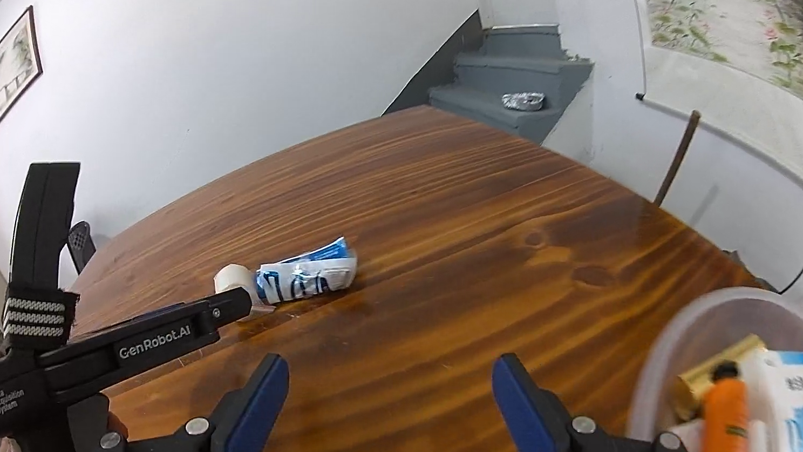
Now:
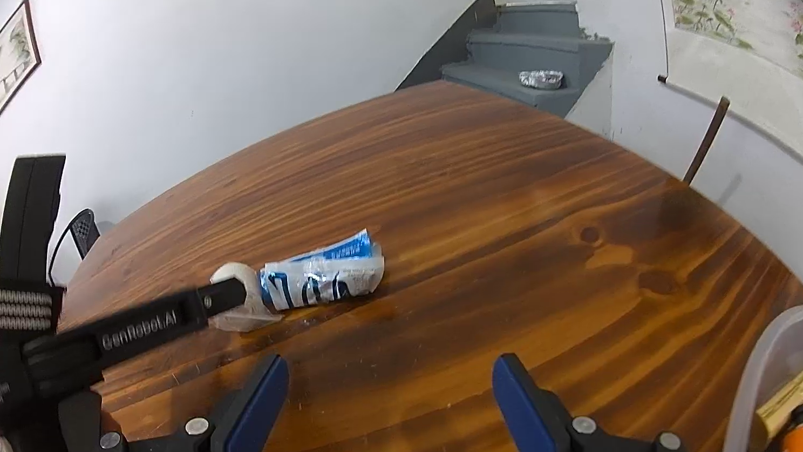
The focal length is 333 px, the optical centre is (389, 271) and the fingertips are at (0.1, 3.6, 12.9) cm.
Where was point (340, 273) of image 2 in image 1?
[321, 272]
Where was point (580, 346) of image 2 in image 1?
[515, 325]
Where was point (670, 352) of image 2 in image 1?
[597, 330]
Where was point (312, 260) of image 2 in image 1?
[299, 262]
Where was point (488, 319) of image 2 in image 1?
[440, 306]
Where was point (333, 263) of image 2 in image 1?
[316, 264]
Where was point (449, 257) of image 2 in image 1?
[413, 259]
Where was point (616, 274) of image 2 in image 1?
[553, 269]
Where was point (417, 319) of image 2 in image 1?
[383, 307]
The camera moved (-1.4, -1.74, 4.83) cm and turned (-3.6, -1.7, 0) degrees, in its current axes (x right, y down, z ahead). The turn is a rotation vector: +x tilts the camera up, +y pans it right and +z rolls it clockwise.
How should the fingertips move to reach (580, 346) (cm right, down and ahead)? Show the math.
In image 1: (515, 325)
Lens distortion: too large to triangulate
Depth ≈ 15.1 cm
Right of the camera ≈ 10.1 cm
Down from the camera ≈ 4.0 cm
From the fingertips = (right, down, depth) - fingertips = (10.1, 4.0, 15.1) - (0.1, 3.6, 12.9) = (10.0, 0.4, 2.2) cm
Between the fingers? no
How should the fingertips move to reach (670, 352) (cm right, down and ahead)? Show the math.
In image 1: (597, 330)
Lens distortion: too large to triangulate
Depth ≈ 12.7 cm
Right of the camera ≈ 15.1 cm
Down from the camera ≈ 4.4 cm
From the fingertips = (right, down, depth) - fingertips = (15.1, 4.4, 12.7) - (0.1, 3.6, 12.9) = (15.0, 0.8, -0.2) cm
Between the fingers? no
